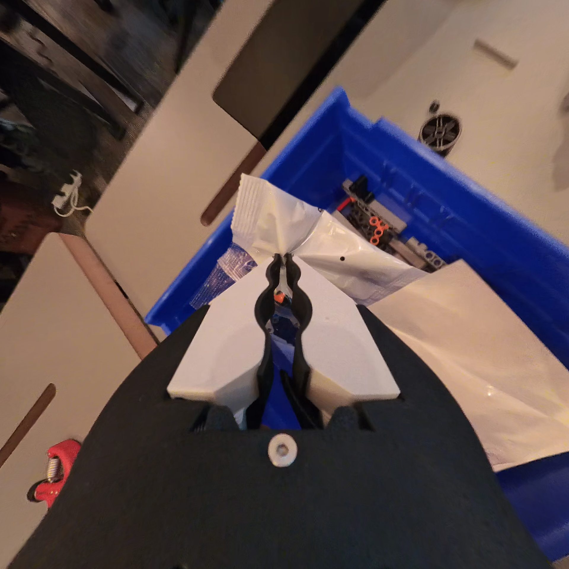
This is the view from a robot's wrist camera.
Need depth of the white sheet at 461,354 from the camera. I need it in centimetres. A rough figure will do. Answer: roughly 15 centimetres
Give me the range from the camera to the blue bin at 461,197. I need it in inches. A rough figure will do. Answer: roughly 5 inches
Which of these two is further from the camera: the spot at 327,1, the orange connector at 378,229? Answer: the spot at 327,1
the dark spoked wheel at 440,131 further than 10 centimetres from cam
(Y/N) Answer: Y
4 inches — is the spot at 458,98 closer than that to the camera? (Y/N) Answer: N
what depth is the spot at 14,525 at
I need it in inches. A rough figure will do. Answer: roughly 14 inches
